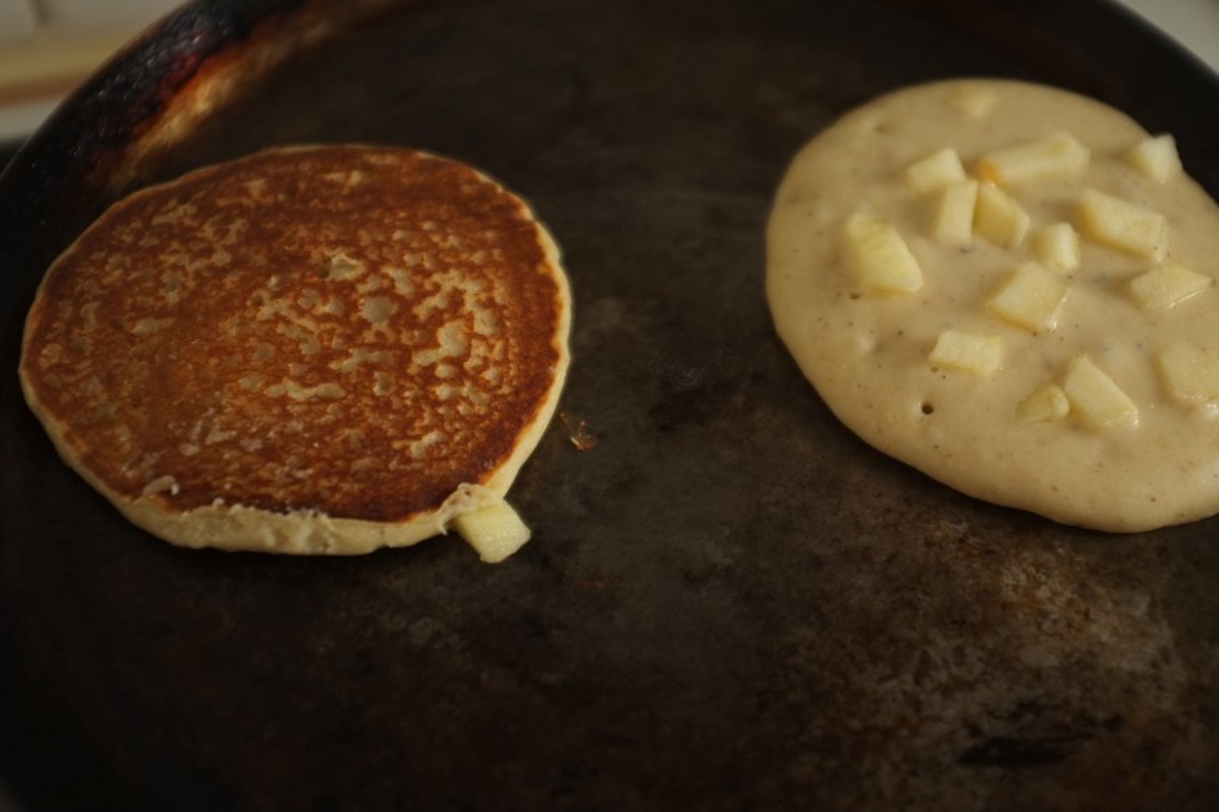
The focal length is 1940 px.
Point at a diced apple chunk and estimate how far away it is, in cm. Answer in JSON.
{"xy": [1035, 161], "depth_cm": 41.1}
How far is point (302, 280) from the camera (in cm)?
38.7
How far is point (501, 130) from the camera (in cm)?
42.5
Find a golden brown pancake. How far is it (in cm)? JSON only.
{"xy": [300, 349], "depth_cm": 37.5}
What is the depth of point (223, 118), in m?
0.423
